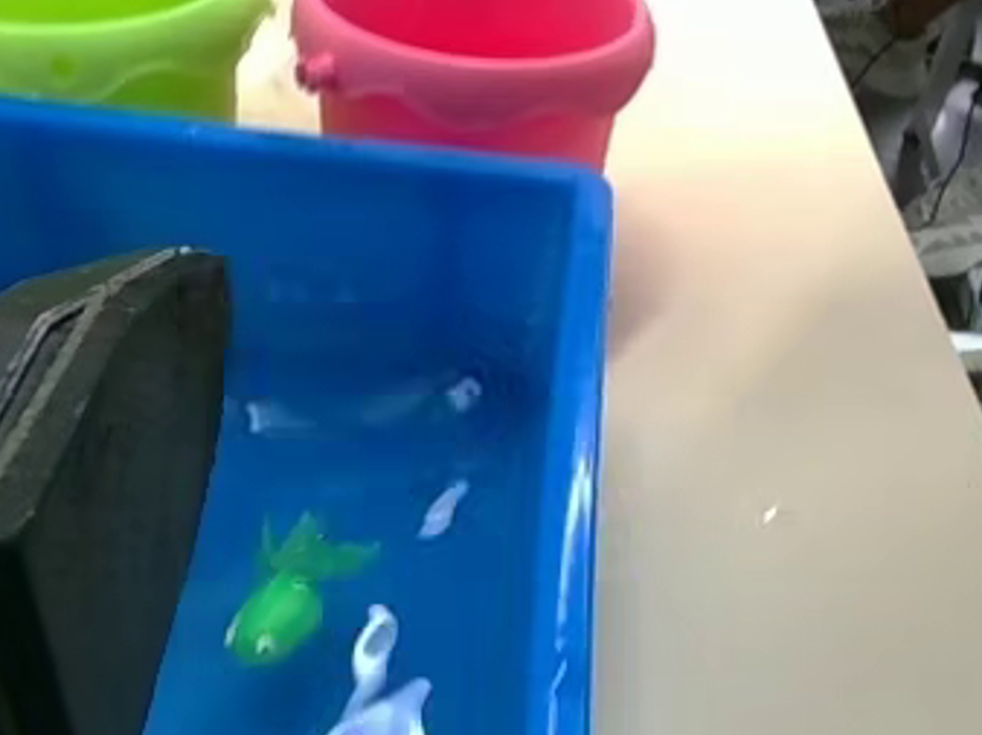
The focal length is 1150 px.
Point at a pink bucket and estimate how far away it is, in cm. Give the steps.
Location: (553, 71)
Edges: (290, 21), (648, 64)
Apparent span = sqrt((648 - 290)**2 + (64 - 21)**2) = 361 px
Physical span ~ 10.7 cm
Distance from the camera = focal length * physical span / apparent span = 1150 * 10.7 / 361 = 34.1 cm
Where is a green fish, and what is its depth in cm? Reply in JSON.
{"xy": [280, 611], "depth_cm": 23.9}
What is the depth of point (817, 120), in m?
0.512
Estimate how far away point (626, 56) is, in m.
0.336
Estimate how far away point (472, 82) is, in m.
0.316
